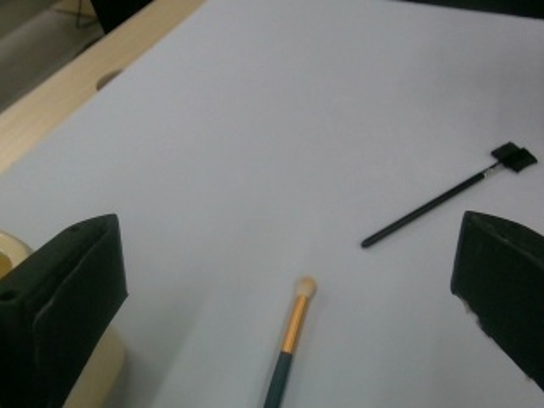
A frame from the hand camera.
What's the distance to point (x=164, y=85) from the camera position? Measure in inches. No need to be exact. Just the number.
14
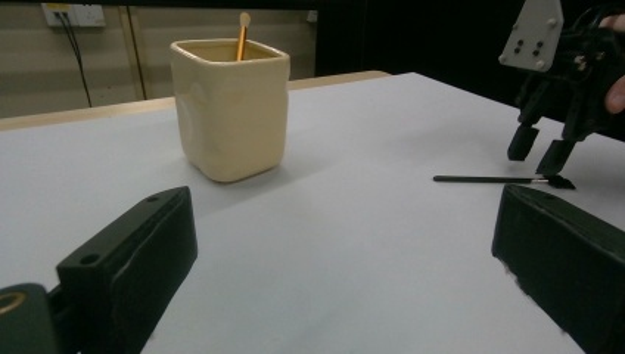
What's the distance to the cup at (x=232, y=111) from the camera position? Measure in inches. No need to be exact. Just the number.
10
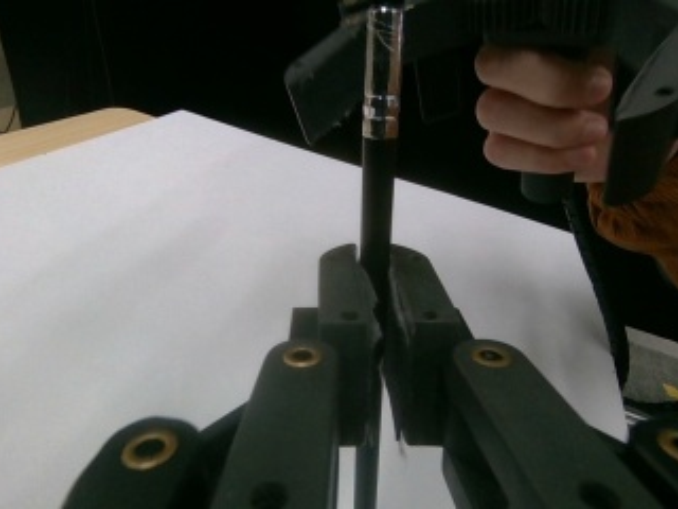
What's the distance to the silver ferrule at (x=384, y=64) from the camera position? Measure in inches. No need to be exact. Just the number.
3
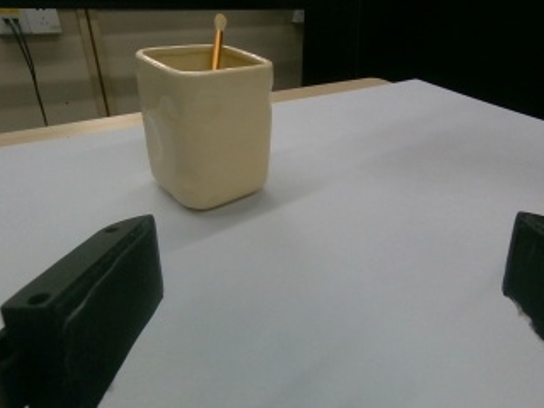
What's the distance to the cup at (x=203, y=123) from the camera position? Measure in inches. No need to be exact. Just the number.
10
